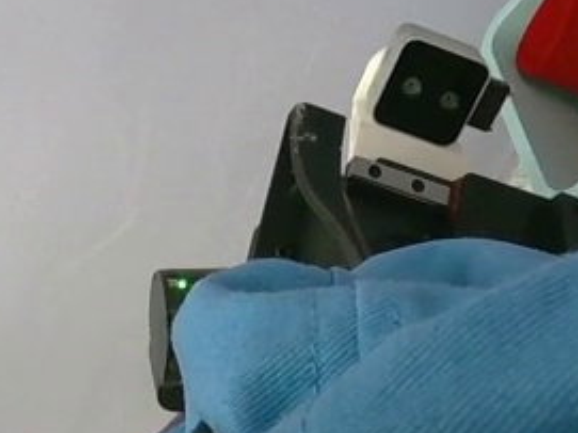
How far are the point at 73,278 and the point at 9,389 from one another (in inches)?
5.18

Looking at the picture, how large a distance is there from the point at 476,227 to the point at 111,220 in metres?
0.489

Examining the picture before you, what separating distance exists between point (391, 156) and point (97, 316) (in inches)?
20.09

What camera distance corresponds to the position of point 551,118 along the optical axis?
0.643 meters

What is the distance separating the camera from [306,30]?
0.778 metres

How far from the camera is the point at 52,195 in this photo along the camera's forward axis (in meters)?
0.754

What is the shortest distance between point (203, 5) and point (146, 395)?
39.2 cm

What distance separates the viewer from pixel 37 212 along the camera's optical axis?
0.755m

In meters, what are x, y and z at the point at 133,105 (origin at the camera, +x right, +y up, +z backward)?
(-0.140, 0.098, -0.751)

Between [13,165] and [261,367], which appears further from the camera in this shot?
[13,165]

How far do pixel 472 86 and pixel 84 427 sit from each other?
61.7cm

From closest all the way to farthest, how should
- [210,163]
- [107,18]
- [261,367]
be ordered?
[261,367]
[107,18]
[210,163]

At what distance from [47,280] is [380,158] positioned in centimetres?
50.0

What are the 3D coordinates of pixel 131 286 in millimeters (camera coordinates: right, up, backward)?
(-154, -69, -805)

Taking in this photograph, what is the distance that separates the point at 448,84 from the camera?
0.368 metres

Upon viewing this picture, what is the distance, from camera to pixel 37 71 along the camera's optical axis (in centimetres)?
71.7

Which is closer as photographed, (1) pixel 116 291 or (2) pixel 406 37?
(2) pixel 406 37

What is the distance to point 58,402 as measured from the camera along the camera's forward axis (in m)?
0.822

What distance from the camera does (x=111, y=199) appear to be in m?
0.772

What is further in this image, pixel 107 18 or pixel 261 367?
pixel 107 18

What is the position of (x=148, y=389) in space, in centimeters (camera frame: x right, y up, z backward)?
(-14.5, -17.8, -84.9)

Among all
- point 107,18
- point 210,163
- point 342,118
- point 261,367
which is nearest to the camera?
point 261,367

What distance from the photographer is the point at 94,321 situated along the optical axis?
80.5 centimetres
